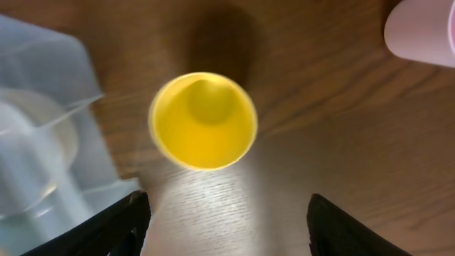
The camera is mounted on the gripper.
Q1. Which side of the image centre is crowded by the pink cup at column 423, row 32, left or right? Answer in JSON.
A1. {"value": "right"}

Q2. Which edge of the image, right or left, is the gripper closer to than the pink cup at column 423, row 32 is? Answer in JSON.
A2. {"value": "left"}

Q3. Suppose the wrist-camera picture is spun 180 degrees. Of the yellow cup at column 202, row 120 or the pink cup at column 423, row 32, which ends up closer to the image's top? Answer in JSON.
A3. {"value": "the yellow cup"}

